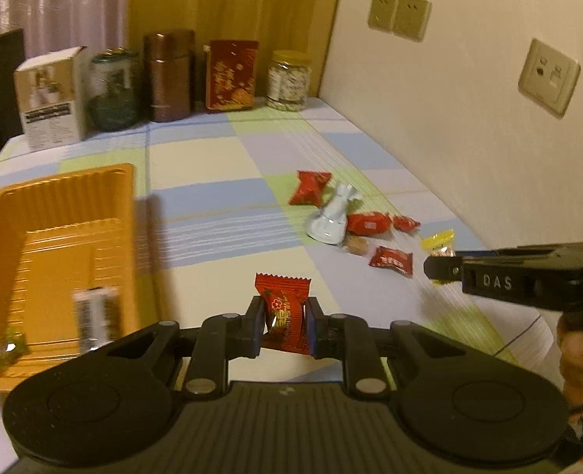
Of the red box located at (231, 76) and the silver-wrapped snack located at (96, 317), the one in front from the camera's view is the silver-wrapped snack.
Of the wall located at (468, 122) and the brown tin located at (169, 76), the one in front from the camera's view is the wall.
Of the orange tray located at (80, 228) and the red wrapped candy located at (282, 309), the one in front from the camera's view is the red wrapped candy.
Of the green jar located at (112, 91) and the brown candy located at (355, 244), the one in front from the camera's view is the brown candy.
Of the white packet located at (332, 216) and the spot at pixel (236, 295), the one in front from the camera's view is the spot at pixel (236, 295).
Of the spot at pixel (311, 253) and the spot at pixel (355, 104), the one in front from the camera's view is the spot at pixel (311, 253).
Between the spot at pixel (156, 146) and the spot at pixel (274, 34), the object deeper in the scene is the spot at pixel (274, 34).
